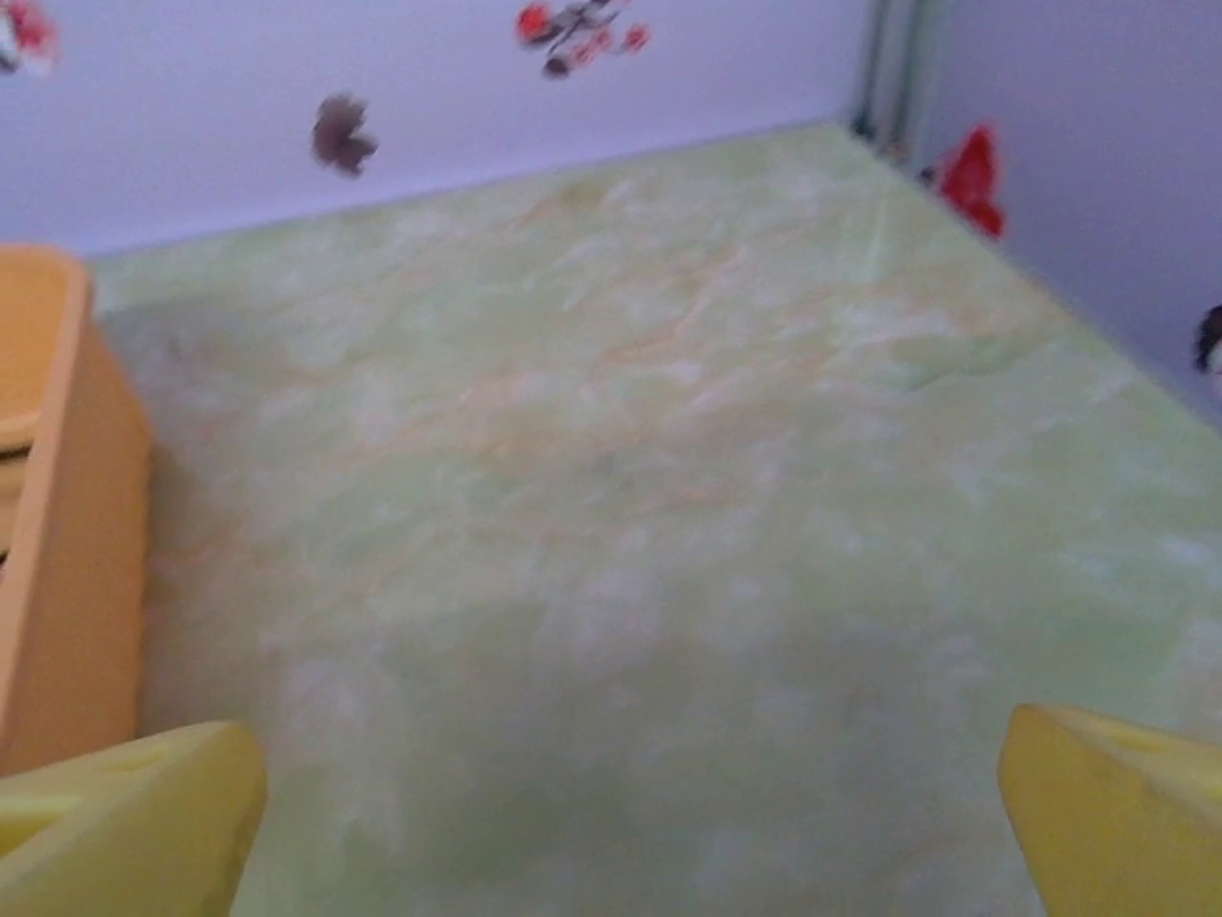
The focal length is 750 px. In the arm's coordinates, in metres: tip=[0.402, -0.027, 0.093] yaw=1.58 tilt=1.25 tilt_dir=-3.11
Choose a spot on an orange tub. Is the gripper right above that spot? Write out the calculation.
Orange tub: at (73, 430)
Going straight down, the gripper lands: below the picture
Gap right in the picture ≈ -0.135 m
Gap up in the picture ≈ 0.093 m
Picture right, in the arm's axes = (cos(yaw), sin(yaw)) = (cos(1.58), sin(1.58)) = (-0.009, 1.000)
Picture up, in the arm's axes = (-sin(yaw), cos(yaw)) = (-1.000, -0.009)
Move = gap right · picture right + gap up · picture up = -0.135 · (-0.009, 1.000) + 0.093 · (-1.000, -0.009) = (-0.092, -0.136) m
New position = tip + move = (0.402, -0.027) + (-0.092, -0.136) = (0.310, -0.163) m
Length of the move = √((-0.092)² + (-0.136)²) = 0.164 m
Lined up (within 0.02 m)? 0.164 ≥ 0.02, so no
